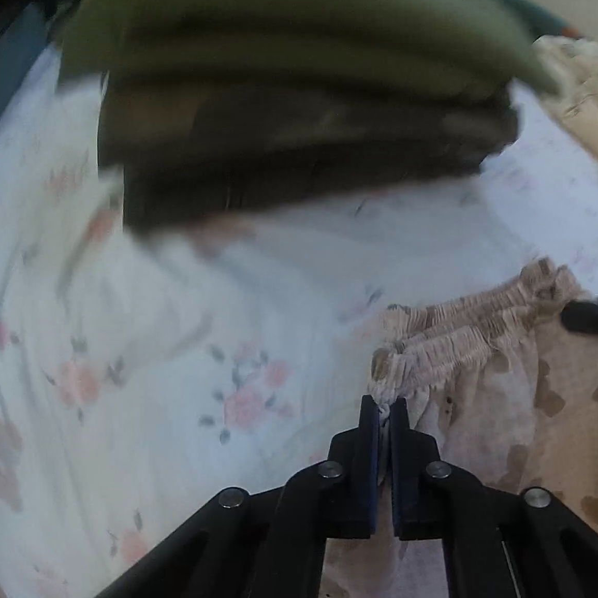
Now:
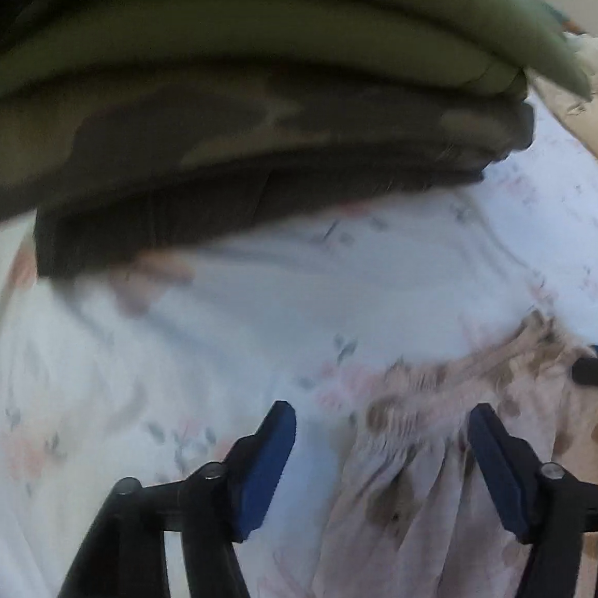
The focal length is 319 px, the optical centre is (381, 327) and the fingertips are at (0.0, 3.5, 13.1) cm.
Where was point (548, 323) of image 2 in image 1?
[550, 275]
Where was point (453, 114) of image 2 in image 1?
[451, 117]
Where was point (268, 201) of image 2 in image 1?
[317, 181]
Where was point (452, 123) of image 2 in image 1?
[451, 124]
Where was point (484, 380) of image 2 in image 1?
[475, 330]
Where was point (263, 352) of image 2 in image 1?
[309, 294]
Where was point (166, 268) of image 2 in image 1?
[234, 226]
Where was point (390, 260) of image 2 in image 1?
[407, 230]
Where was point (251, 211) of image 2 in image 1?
[304, 188]
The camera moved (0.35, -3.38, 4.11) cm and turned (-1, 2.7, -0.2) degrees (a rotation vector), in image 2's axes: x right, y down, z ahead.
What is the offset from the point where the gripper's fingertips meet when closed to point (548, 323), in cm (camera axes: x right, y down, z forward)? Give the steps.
Match in image 1: (550, 275)
Lens distortion: too large to triangulate
Depth by eye ≈ 19.3 cm
Right of the camera ≈ 11.2 cm
Down from the camera ≈ -0.2 cm
From the fingertips = (right, down, depth) - fingertips = (11.2, -0.2, 19.3) - (0.0, 3.5, 13.1) = (11.2, -3.7, 6.2) cm
Is that point where the fingertips would close? no
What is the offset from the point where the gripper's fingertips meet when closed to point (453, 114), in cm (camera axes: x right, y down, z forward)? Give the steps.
Match in image 1: (451, 117)
Lens distortion: too large to triangulate
Depth by eye ≈ 11.4 cm
Right of the camera ≈ 3.1 cm
Down from the camera ≈ -9.3 cm
From the fingertips = (right, down, depth) - fingertips = (3.1, -9.3, 11.4) - (0.0, 3.5, 13.1) = (3.1, -12.8, -1.7) cm
Is that point where the fingertips would close? no
